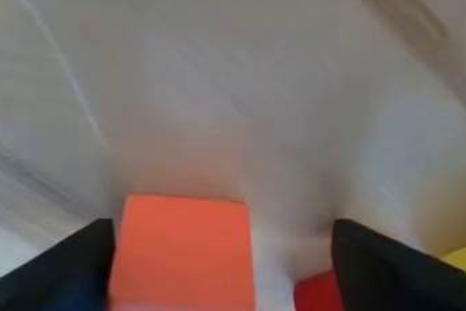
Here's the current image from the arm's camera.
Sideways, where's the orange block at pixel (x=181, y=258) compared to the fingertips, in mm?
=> left 12
